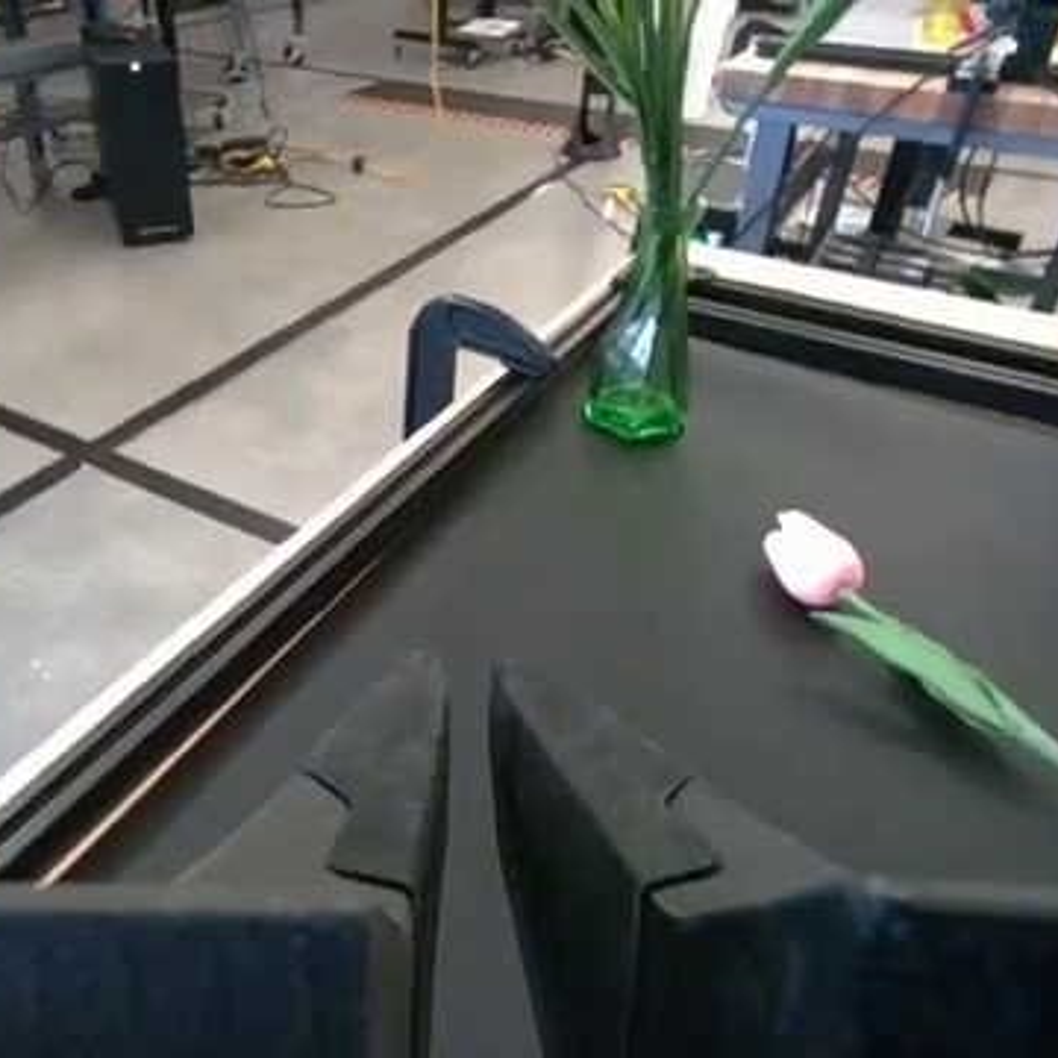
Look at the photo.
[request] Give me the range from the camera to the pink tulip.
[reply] 414 mm.
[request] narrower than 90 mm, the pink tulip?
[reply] Yes.
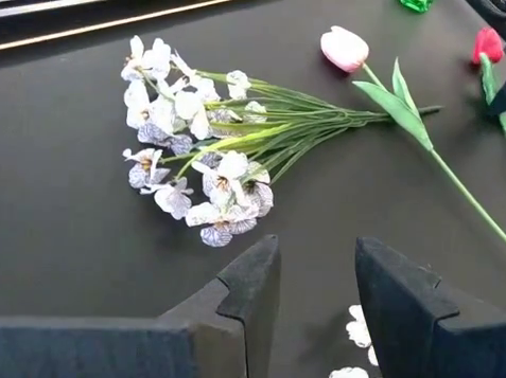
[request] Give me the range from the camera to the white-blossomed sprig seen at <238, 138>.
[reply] 214 mm.
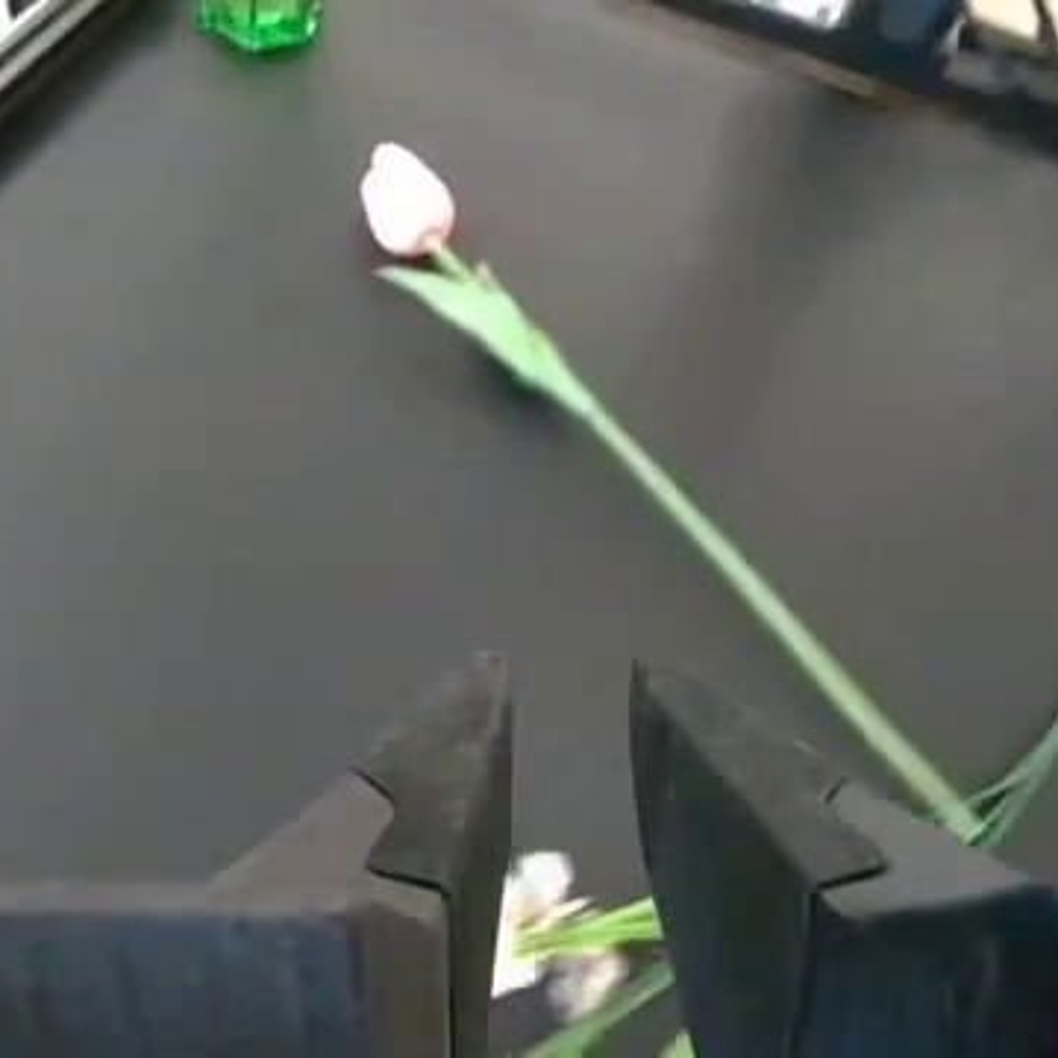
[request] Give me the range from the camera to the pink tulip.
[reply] 389 mm.
